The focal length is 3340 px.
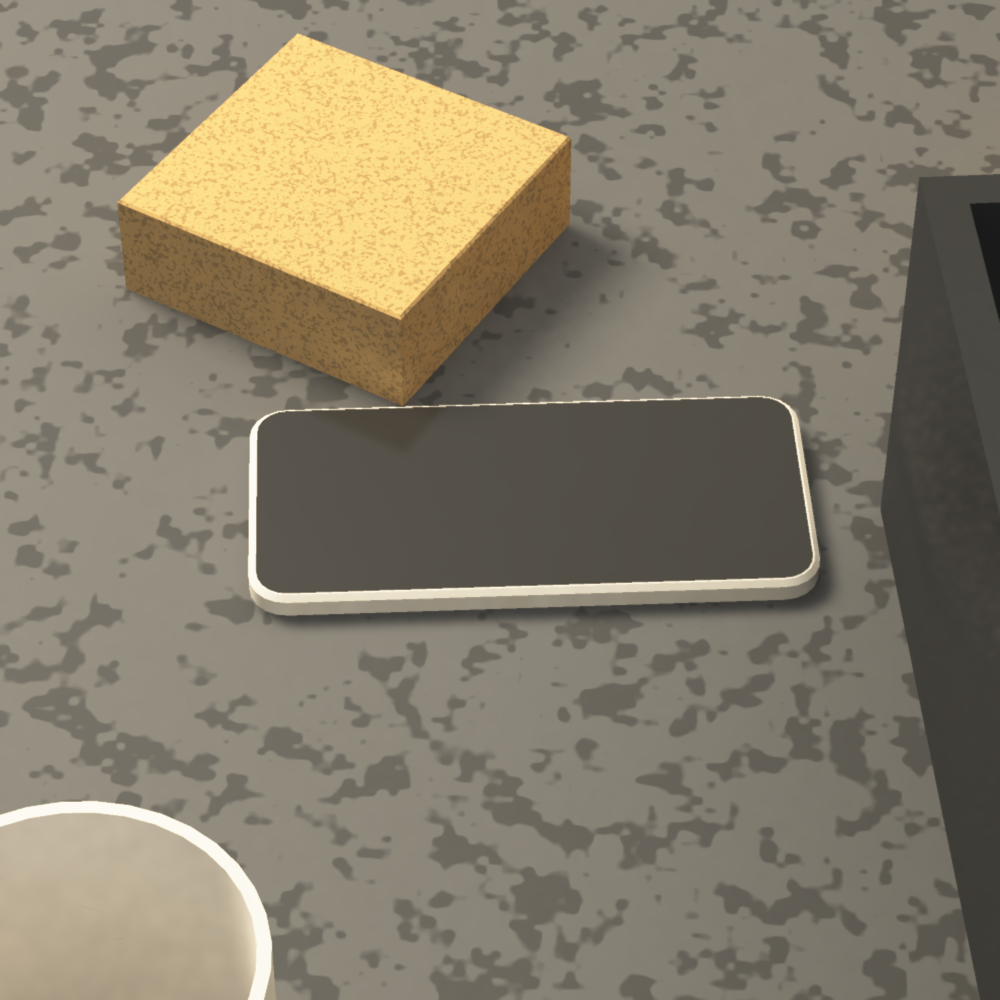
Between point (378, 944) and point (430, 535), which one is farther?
point (430, 535)

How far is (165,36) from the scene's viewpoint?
1.09 m

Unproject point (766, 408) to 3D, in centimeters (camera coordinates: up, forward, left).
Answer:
(2.6, 95.1, -7.6)

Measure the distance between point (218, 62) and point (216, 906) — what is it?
1.410ft

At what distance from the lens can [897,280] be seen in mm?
1002

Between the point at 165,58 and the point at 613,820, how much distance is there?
0.34m

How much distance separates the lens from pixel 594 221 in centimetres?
102.1

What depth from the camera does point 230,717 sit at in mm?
879

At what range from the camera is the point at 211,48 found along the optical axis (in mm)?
1082

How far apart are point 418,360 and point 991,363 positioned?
0.21 meters

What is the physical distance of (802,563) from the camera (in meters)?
0.91

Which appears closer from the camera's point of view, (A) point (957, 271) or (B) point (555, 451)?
(A) point (957, 271)

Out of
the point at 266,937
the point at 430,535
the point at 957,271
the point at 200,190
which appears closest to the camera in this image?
the point at 266,937

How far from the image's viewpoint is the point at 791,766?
0.87 m

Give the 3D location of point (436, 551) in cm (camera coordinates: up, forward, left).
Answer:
(-1.4, 91.1, 1.7)

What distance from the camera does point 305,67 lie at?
3.340 feet

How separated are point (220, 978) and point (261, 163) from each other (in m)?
0.33

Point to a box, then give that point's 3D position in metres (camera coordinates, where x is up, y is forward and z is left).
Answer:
(347, 216), at (0.082, 0.969, 0.044)
